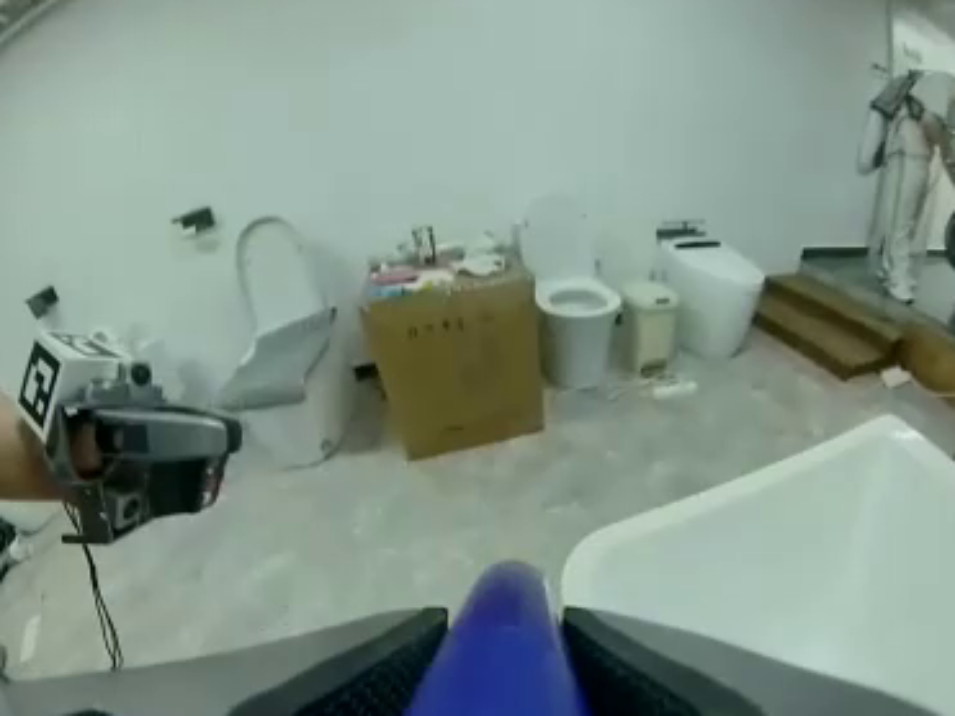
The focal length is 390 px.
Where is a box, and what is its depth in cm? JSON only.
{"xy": [456, 359], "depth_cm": 128.4}
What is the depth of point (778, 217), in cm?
202.7
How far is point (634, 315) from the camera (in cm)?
162.5
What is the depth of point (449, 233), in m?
1.743
